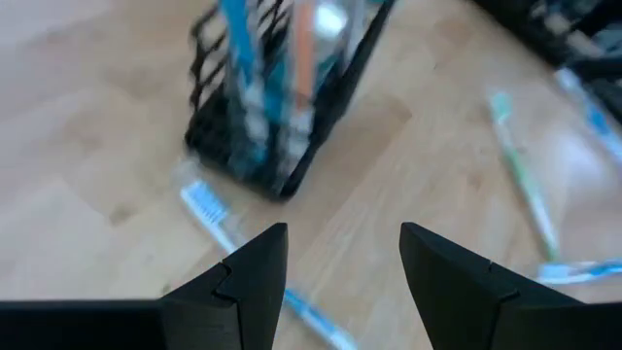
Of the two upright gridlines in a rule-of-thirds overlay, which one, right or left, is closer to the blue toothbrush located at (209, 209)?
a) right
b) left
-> b) left
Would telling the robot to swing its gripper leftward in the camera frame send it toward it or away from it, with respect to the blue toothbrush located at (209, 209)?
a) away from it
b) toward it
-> b) toward it
